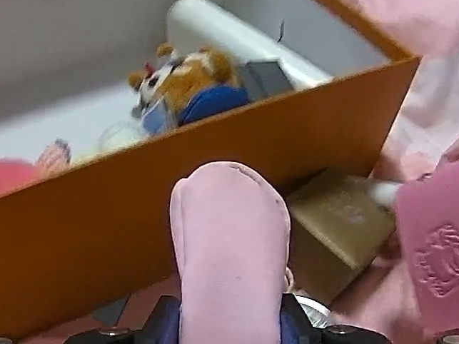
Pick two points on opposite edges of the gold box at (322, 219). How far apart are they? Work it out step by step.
True span ≈ 6.3 cm
Edge pixels: (293, 190), (368, 265)
Apparent span = √((368 − 293)² + (265 − 190)²) = 106 px
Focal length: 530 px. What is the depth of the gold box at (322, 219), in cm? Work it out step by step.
Distance from the camera = focal length × true span ÷ apparent span = 530 × 6.3 ÷ 106 = 31.5 cm
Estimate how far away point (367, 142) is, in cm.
34.5
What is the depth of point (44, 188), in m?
0.211
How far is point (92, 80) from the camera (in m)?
0.429
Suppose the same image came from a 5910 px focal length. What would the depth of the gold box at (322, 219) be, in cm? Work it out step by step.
Distance from the camera = focal length × true span ÷ apparent span = 5910 × 6.3 ÷ 106 = 351.3 cm
